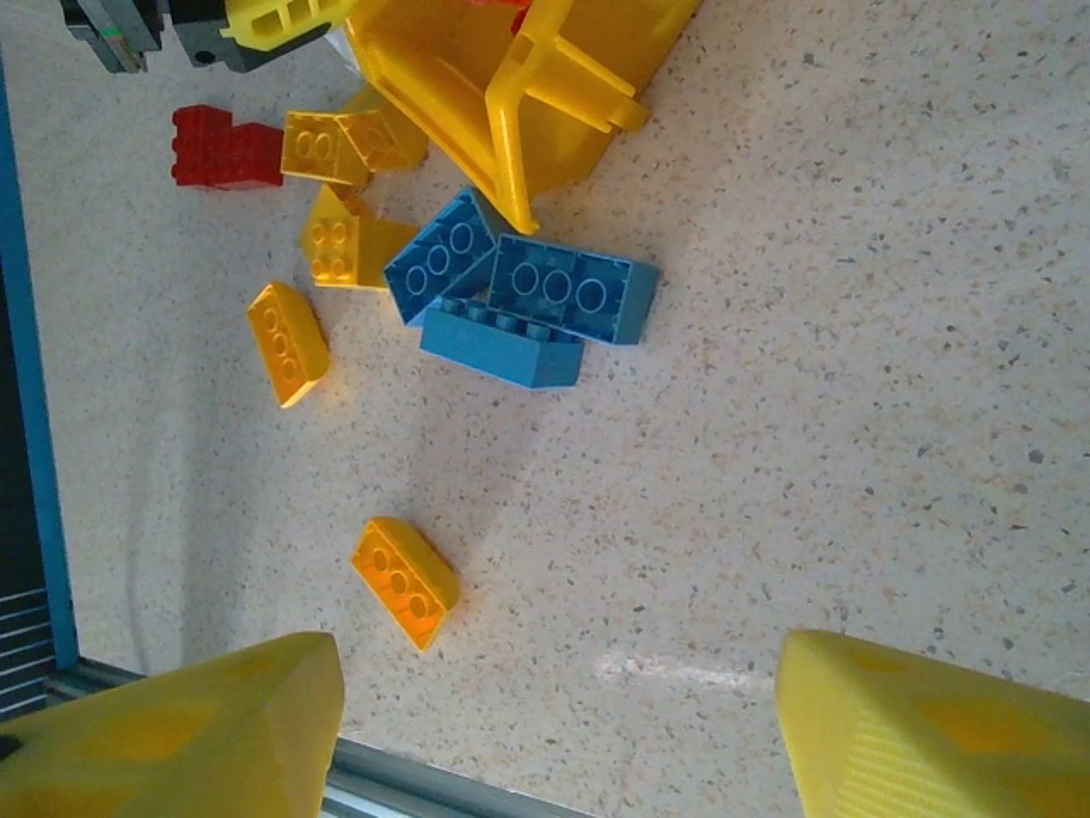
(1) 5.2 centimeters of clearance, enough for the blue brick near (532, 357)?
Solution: yes
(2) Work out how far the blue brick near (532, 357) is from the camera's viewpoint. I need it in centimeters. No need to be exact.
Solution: The blue brick near (532, 357) sits about 26 centimeters away.
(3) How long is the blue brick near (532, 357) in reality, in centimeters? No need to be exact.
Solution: I'd say 7 centimeters.
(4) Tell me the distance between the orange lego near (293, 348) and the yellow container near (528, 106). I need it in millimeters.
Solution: About 211 millimeters.
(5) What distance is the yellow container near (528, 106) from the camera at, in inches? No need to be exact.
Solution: Roughly 8 inches.
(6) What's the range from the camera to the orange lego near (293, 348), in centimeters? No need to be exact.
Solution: Estimated at 36 centimeters.
